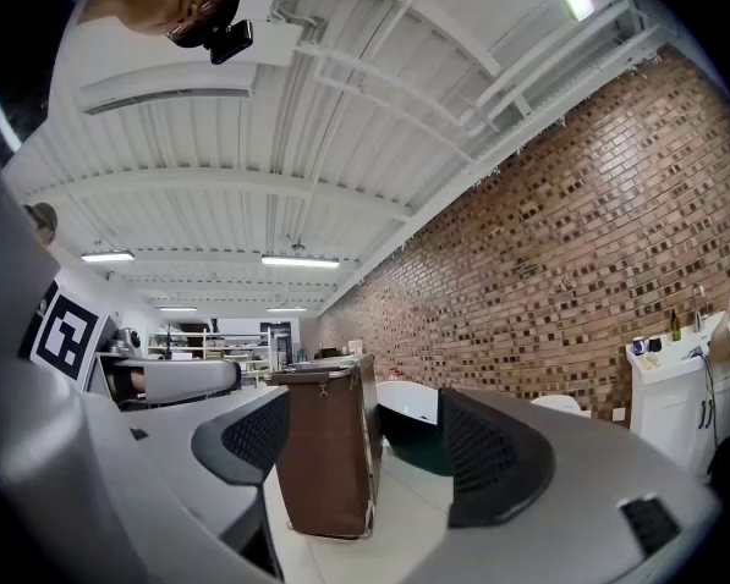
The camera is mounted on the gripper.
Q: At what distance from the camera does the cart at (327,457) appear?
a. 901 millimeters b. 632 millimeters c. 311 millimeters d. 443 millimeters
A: b.
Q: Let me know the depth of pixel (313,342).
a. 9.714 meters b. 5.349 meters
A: b.
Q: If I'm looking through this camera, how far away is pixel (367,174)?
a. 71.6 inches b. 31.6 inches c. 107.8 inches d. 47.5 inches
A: a.
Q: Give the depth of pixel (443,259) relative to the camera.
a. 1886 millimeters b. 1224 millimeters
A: a.
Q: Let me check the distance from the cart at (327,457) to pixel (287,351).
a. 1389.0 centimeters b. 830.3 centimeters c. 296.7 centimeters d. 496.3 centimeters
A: d.
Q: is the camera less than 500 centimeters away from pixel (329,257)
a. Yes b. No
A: a.
